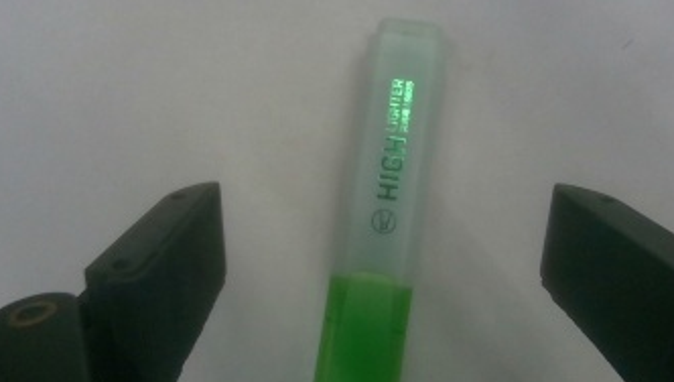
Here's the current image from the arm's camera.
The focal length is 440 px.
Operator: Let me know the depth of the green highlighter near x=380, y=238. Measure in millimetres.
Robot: approx. 129 mm
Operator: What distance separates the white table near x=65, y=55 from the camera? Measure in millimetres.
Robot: approx. 155 mm
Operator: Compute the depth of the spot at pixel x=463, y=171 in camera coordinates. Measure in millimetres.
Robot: approx. 141 mm
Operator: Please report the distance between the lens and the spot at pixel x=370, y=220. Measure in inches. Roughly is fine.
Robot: approx. 5 in
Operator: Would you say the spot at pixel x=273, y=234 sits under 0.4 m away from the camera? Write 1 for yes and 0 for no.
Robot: 1
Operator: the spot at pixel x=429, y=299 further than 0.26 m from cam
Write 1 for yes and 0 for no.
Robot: 0
